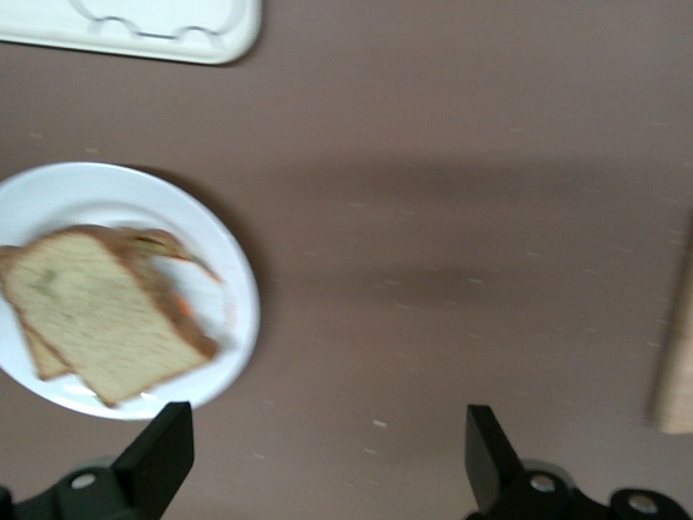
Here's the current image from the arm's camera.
### Is the white plate at column 47, row 197 at a distance of less than 20 centimetres from the tips of the gripper fingers?
Nope

